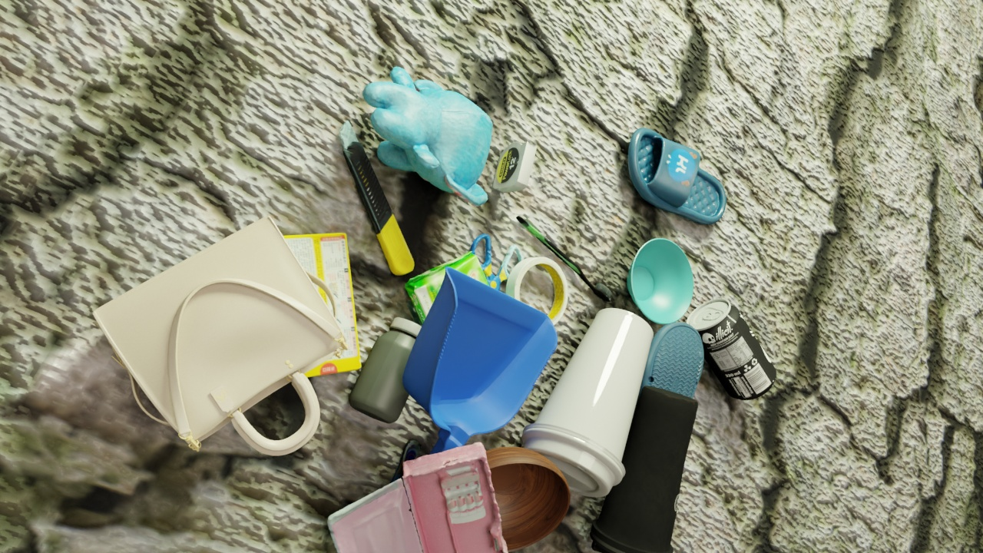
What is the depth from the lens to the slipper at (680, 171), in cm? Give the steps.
Edges: (627, 155), (726, 201)
Physical size across the line of sight ≈ 16.2 cm
Apparent size = √((726 − 627)² + (201 − 155)²) = 109 px
Focal length ≈ 700 px
Depth = focal length × physical size ÷ apparent size = 700 × 16.2 ÷ 109 = 104.0 cm
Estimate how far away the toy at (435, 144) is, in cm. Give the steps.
Edges: (363, 95), (489, 151)
Physical size across the line of sight ≈ 15.7 cm
Apparent size = √((489 − 363)² + (151 − 95)²) = 138 px
Depth = focal length × physical size ÷ apparent size = 700 × 15.7 ÷ 138 = 79.6 cm
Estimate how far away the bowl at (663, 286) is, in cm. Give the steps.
Edges: (660, 238), (660, 324)
Physical size across the line of sight ≈ 12.4 cm
Apparent size = 324 − 238 = 86 px
Depth = focal length × physical size ÷ apparent size = 700 × 12.4 ÷ 86 = 100.9 cm
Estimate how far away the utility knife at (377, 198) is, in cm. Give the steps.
Edges: (342, 126), (406, 274)
Physical size across the line of sight ≈ 18.5 cm
Apparent size = √((406 − 342)² + (274 − 126)²) = 161 px
Depth = focal length × physical size ÷ apparent size = 700 × 18.5 ÷ 161 = 80.4 cm
